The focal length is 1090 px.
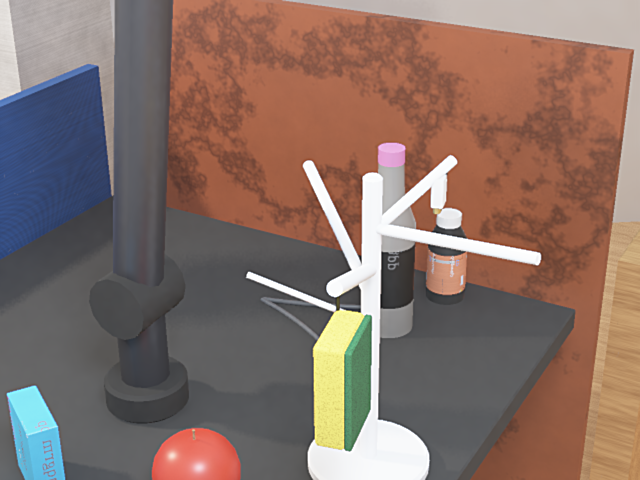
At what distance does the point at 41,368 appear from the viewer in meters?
1.25

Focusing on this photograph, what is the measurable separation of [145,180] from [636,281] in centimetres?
129.1

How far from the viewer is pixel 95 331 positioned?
131.7 cm

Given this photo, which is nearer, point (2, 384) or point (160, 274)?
point (160, 274)

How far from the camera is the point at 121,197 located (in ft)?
3.44

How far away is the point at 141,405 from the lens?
44.73 inches

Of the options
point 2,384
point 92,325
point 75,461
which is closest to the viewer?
point 75,461

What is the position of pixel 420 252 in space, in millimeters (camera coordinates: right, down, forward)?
(140, 17, 1528)

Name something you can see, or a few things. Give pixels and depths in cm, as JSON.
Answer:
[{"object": "plug", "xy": [438, 194], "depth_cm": 99.3}, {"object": "sponge", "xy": [342, 380], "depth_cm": 84.2}]

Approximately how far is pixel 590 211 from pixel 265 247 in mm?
440

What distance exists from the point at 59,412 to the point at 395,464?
369mm

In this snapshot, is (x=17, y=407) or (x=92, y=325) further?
(x=92, y=325)

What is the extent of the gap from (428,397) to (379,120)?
0.44 meters

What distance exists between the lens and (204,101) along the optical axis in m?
1.61

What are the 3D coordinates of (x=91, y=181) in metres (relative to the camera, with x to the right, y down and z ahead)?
(-0.344, -0.088, 1.648)

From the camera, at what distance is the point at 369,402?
912mm

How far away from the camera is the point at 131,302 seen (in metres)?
1.08

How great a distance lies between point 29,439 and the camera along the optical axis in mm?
995
